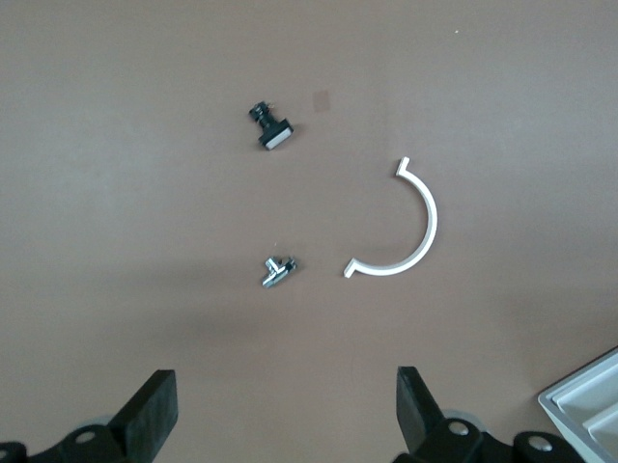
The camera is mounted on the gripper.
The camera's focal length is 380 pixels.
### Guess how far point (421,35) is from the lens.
21.0 inches

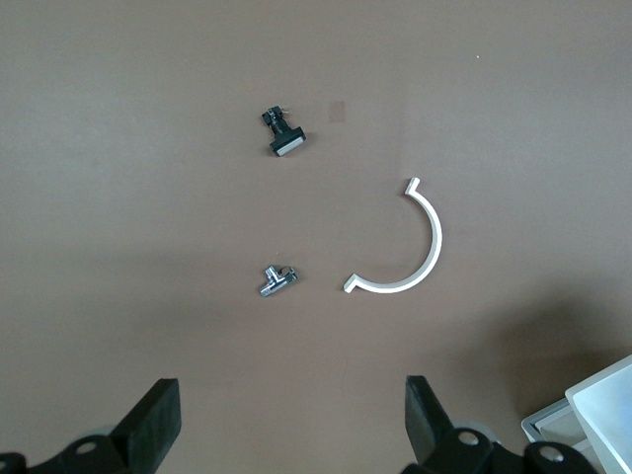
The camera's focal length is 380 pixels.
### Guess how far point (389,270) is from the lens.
22.9 inches

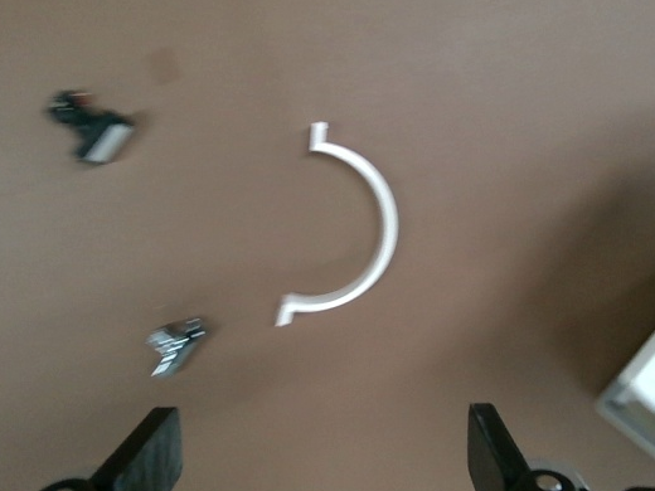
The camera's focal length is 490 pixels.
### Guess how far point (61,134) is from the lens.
17.8 inches

